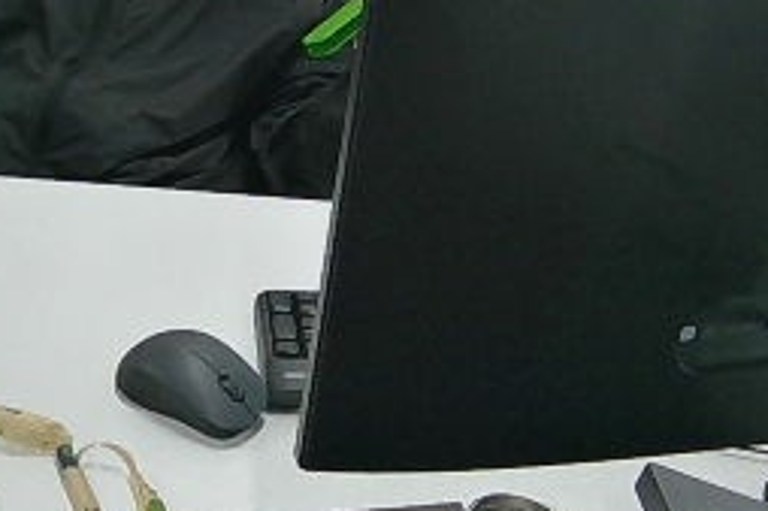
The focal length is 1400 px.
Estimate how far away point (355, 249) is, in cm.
58.3
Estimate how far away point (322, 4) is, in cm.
153.5
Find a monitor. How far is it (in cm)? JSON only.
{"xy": [696, 52], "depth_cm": 57.0}
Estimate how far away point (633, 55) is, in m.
0.56
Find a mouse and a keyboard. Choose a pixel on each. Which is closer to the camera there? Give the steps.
Mouse: at (185, 376), depth ≈ 89.9 cm
Keyboard: at (285, 309), depth ≈ 100.7 cm
Depths: 89.9 < 100.7
Closer: mouse
